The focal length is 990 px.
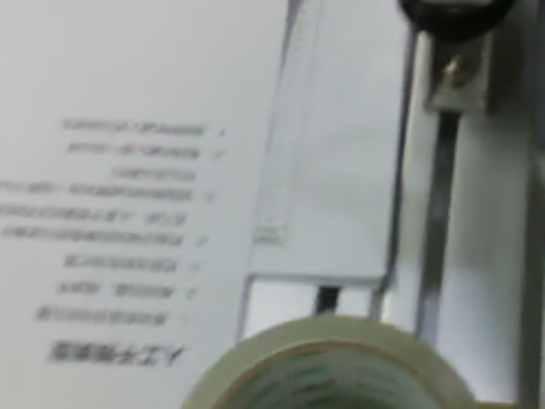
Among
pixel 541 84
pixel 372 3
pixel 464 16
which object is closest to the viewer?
pixel 464 16

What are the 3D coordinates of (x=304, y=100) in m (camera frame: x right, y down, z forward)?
(0.014, -0.046, 0.442)

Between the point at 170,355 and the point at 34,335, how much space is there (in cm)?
5.7

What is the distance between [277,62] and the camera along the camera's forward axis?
45.1 cm

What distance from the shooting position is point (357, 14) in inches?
17.93

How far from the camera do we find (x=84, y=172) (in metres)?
0.443

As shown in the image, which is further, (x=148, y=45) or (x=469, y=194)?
(x=148, y=45)

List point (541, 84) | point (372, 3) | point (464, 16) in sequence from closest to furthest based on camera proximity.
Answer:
point (464, 16) < point (541, 84) < point (372, 3)

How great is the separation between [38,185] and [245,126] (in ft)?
0.300

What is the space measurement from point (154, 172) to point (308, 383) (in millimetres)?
139

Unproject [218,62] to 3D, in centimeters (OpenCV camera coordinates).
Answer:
(-2.4, -6.4, 45.6)

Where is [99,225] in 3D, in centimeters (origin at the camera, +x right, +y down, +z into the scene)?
(-7.2, 0.9, 43.2)

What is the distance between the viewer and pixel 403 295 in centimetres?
39.9

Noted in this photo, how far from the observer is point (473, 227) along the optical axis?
40.7 cm

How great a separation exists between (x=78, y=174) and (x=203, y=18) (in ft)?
0.301

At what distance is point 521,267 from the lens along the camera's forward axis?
0.397 m

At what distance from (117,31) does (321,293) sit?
160mm

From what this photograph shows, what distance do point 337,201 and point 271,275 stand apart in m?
0.042

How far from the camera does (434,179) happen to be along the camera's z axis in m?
0.418

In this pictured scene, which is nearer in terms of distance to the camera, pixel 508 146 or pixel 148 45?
pixel 508 146

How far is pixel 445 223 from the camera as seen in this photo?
409 mm

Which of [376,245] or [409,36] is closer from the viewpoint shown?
[376,245]

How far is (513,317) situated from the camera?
1.276ft
